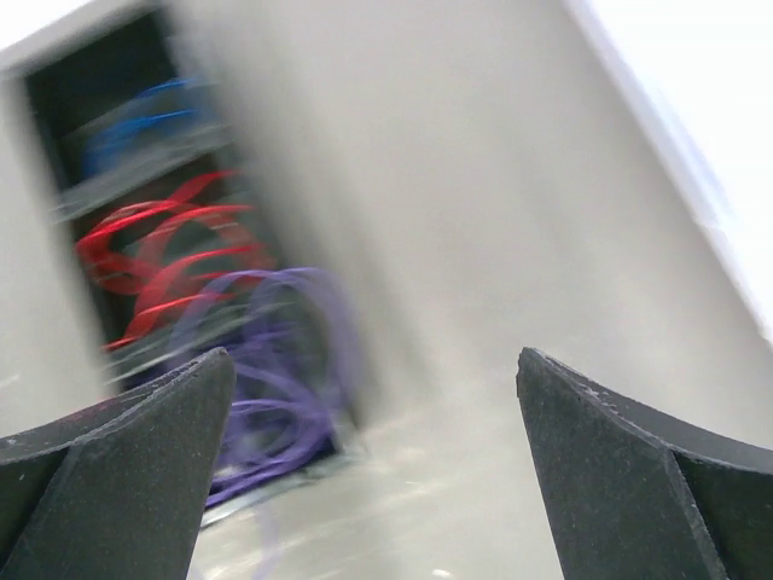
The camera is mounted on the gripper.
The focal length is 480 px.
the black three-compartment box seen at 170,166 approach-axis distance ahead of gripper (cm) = 19.7
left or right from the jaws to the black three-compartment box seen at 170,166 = left
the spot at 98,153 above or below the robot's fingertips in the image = above
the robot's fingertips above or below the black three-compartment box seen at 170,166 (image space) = below
